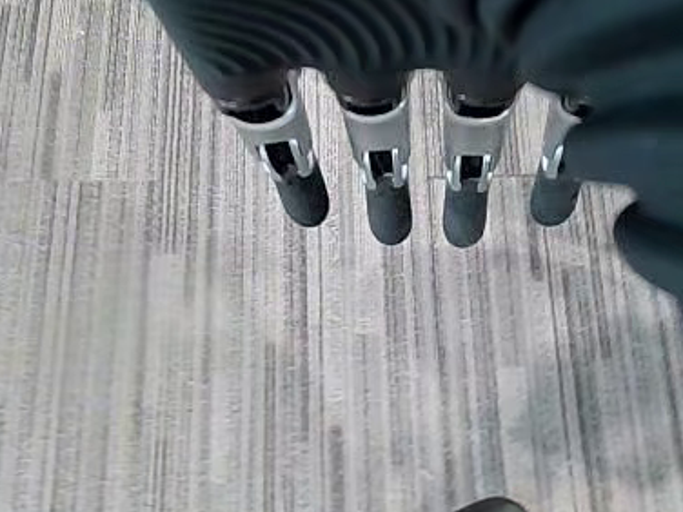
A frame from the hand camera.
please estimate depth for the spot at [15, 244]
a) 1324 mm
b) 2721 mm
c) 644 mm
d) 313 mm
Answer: c
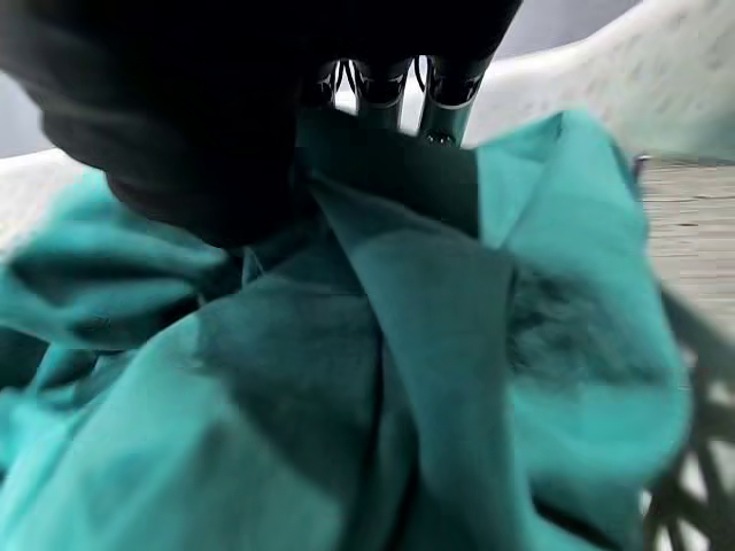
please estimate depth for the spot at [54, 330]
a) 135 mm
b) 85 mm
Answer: b
